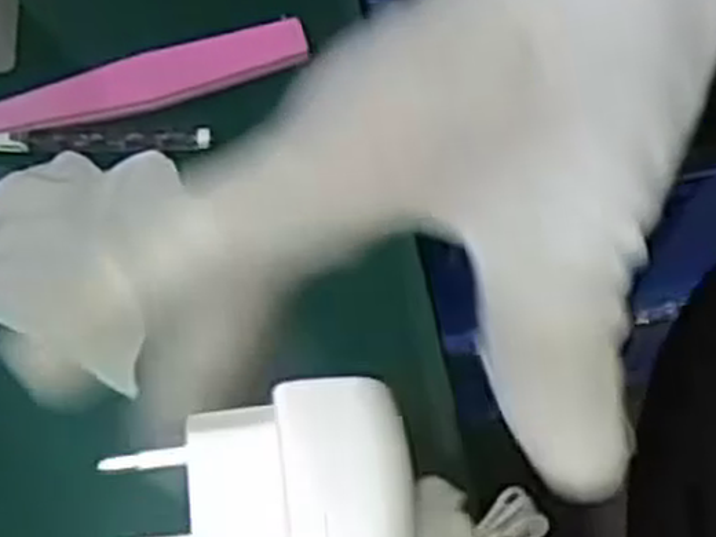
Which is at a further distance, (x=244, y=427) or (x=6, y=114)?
(x=6, y=114)

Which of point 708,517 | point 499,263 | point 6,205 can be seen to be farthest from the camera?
point 6,205

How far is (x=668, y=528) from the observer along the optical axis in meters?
0.412

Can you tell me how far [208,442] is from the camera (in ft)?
0.725

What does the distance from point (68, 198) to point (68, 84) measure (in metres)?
0.071

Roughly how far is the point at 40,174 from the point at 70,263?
0.051 m

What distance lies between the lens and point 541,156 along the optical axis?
20.6 cm

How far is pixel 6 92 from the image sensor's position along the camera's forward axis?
0.607 meters

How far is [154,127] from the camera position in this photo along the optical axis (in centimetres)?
58.1

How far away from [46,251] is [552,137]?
0.392m

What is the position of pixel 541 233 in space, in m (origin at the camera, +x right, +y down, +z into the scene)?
(0.035, -0.007, 0.206)

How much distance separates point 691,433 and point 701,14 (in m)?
0.230

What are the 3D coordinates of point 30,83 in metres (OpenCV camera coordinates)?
(-0.183, -0.103, 0.607)

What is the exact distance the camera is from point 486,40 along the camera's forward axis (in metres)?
0.215

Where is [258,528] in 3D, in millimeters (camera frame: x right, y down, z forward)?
(-20, 52, 219)

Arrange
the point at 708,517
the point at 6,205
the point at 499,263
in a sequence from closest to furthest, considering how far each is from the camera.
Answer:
the point at 499,263
the point at 708,517
the point at 6,205

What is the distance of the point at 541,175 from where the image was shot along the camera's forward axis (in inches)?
8.10

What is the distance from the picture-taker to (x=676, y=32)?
21.9 cm

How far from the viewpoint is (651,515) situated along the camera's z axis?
41.4 cm

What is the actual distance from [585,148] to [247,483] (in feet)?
0.311

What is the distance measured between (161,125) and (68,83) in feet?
0.185

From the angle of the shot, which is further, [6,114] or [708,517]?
[6,114]

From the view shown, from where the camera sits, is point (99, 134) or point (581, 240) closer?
point (581, 240)
